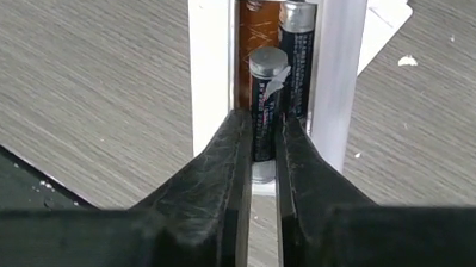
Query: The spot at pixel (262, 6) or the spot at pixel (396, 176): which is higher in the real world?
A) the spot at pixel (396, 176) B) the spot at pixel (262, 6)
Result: B)
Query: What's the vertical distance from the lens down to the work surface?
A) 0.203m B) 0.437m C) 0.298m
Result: C)
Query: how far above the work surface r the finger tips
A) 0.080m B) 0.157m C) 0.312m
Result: B)
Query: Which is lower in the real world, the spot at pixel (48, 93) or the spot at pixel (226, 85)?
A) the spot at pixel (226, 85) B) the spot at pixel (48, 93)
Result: B)
